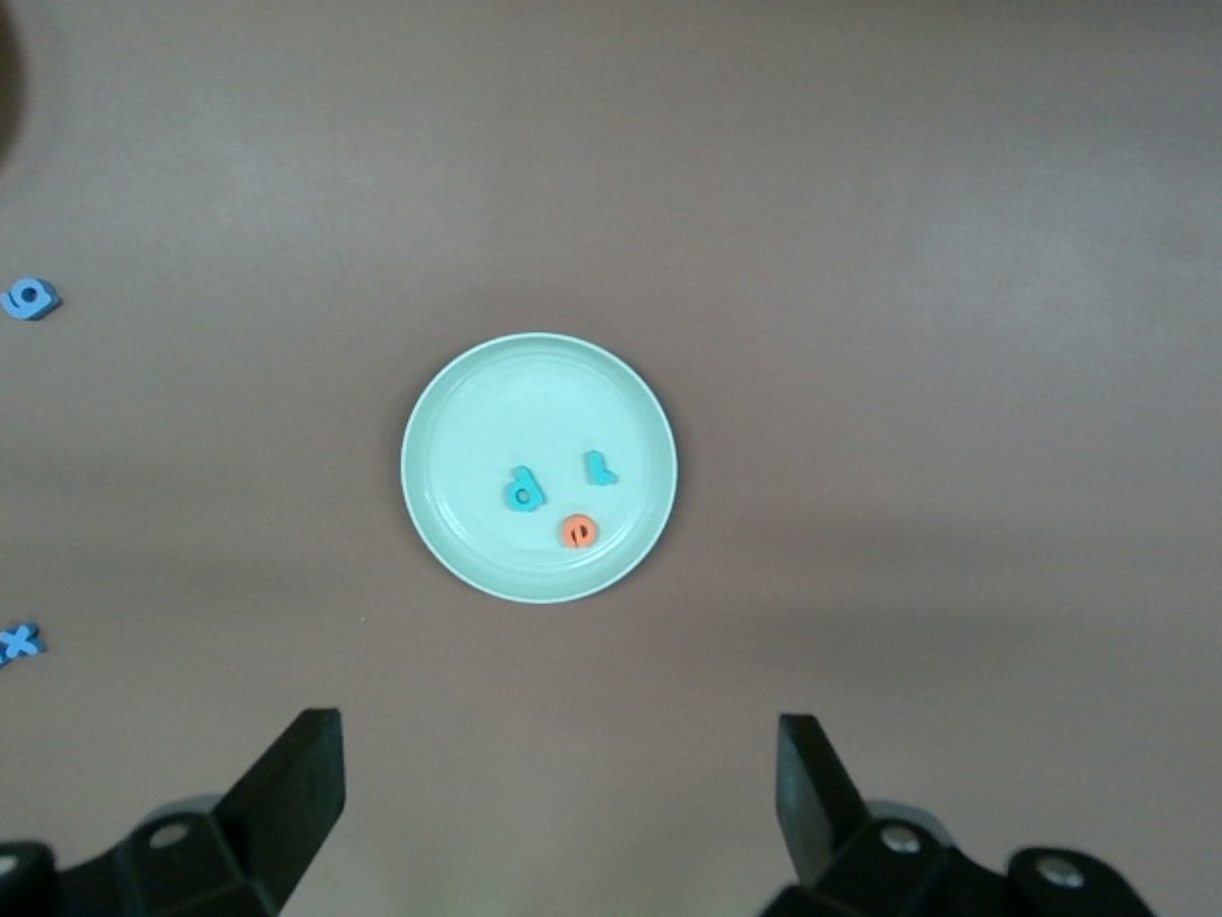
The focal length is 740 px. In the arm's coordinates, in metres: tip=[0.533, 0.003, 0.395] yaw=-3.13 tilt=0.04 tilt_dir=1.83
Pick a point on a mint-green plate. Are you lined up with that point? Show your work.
Mint-green plate: pixel (531, 402)
Going straight down, the gripper lands at: (591, 462)
Offset right in the picture: about -0.042 m
Offset up in the picture: about 0.045 m
Picture right, in the arm's axes = (cos(yaw), sin(yaw)) = (cos(-3.13), sin(-3.13)) = (-1.000, -0.012)
Picture up, in the arm's axes = (-sin(yaw), cos(yaw)) = (0.012, -1.000)
Move = offset right * picture right + offset up * picture up = -0.042 * (-1.000, -0.012) + 0.045 * (0.012, -1.000) = (0.043, -0.044) m
New position = tip + move = (0.533, 0.003) + (0.043, -0.044) = (0.576, -0.041) m
Distance to move = sqrt(0.043^2 + (-0.044)^2) = 0.062 m
Lined up (within 0.02 m)? 0.062 >= 0.02, so no
